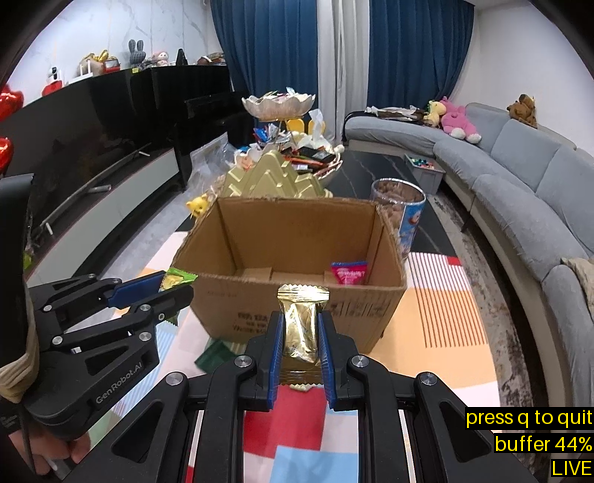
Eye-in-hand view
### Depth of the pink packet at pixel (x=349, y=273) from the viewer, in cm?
Approximately 33 cm

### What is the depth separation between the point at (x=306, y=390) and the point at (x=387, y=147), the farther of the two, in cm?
Approximately 138 cm

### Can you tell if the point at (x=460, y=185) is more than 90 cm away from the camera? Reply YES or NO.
YES

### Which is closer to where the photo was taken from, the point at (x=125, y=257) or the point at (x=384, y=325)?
The point at (x=384, y=325)

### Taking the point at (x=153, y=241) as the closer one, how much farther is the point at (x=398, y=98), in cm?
Approximately 74 cm

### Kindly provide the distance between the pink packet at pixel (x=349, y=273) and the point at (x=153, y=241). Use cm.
Approximately 130 cm

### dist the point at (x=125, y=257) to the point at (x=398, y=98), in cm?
Approximately 290 cm

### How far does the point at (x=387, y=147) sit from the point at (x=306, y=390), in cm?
Approximately 187 cm

